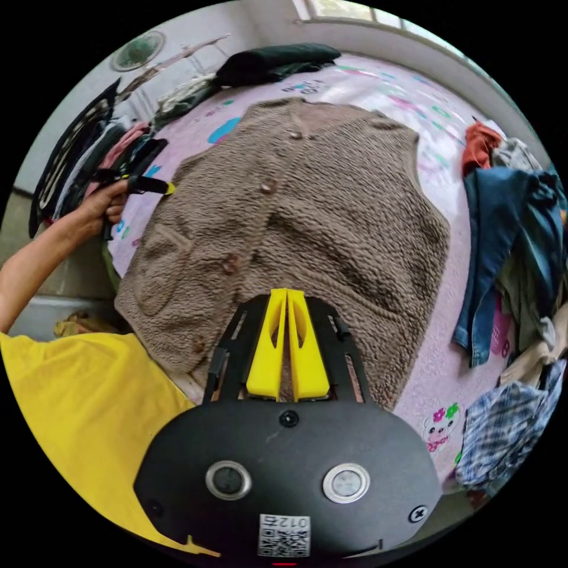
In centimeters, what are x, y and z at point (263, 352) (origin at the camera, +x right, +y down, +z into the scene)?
(-0.9, 2.9, 7.3)

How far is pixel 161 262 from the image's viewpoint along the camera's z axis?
0.726 feet

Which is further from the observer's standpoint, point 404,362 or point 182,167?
point 182,167

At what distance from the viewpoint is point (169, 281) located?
0.21m

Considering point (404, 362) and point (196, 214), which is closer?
point (404, 362)

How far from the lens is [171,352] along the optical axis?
210 mm

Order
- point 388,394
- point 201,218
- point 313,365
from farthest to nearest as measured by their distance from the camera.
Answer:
point 201,218, point 388,394, point 313,365

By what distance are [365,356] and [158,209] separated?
0.44m

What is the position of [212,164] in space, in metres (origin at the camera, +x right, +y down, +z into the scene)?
(-0.139, -0.243, 0.253)

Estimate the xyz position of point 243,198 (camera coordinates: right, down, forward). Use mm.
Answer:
(-55, -121, 200)

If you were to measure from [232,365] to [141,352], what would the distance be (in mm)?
285

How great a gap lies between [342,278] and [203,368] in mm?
218

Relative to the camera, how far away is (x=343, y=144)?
200mm

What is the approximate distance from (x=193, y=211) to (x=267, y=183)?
0.434ft

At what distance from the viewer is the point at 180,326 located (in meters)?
0.21

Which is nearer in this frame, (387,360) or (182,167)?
(387,360)

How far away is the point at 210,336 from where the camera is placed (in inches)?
7.84

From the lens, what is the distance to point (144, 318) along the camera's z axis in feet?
0.74

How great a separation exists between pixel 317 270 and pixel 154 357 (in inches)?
11.39

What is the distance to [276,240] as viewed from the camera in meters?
0.20

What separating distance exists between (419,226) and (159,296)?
1.253 feet

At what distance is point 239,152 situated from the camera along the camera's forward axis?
0.24m

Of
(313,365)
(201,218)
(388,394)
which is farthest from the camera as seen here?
(201,218)
